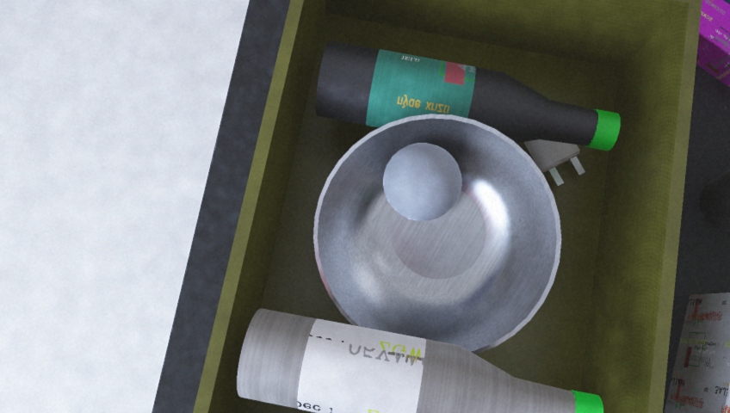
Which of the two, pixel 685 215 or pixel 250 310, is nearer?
pixel 250 310

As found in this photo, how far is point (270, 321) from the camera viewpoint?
15.22 inches

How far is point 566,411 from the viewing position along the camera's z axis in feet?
1.212

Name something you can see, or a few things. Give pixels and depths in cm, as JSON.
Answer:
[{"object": "bowl", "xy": [448, 257], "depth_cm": 45.8}, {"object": "bottle", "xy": [449, 90], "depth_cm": 43.5}, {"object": "ball", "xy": [422, 181], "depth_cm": 39.9}]

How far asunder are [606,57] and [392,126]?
248mm

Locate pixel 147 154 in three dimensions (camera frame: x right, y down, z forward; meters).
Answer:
(-0.486, -0.116, 1.311)

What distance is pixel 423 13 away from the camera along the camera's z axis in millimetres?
523

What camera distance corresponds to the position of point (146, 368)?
122.8 centimetres

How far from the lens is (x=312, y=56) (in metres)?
0.521

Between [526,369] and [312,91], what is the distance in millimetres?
311

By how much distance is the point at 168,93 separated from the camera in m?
1.338

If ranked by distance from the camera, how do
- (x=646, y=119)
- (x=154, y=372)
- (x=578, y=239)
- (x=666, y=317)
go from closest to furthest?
(x=666, y=317), (x=646, y=119), (x=578, y=239), (x=154, y=372)

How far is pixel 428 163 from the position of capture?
0.401 metres

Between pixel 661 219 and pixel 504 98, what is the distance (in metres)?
0.140

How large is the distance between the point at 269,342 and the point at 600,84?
1.267 feet

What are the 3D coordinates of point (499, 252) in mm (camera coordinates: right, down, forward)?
(103, 35, 447)

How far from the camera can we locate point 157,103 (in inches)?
52.49

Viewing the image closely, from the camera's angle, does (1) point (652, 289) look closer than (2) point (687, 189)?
Yes
